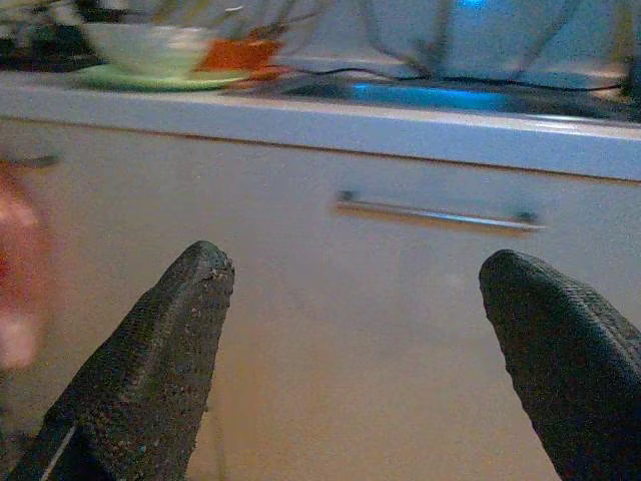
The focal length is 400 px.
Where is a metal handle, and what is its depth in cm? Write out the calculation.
Location: (524, 222)
Edge pixels: (338, 199), (535, 223)
Size in pixels = sqrt((535 - 338)^2 + (223 - 199)^2) = 198 px
Physical size: about 20.0 cm
Distance = focal length * physical size / size in pixels = 400 * 20.0 / 198 = 40.4 cm
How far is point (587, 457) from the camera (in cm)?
6.4
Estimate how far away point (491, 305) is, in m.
0.097
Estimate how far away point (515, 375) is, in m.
0.086
